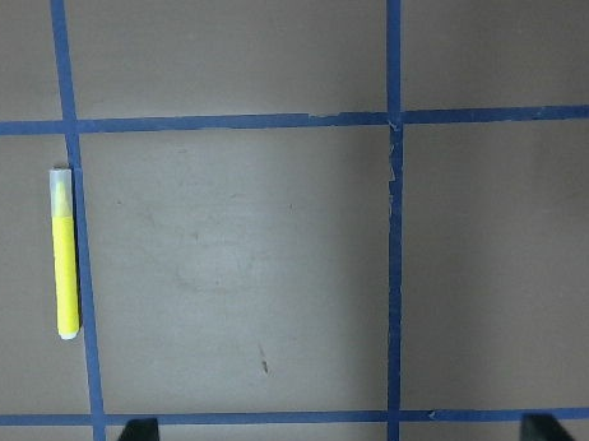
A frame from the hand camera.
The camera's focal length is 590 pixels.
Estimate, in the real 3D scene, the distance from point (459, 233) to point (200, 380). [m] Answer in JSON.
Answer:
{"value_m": 0.236}
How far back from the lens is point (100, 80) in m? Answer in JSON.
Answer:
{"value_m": 0.432}
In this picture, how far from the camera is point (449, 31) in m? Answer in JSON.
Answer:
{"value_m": 0.420}
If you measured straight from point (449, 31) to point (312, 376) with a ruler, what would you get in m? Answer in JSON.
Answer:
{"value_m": 0.283}
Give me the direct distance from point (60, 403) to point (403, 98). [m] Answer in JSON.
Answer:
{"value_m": 0.366}
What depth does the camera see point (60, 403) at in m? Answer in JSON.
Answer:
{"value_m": 0.485}
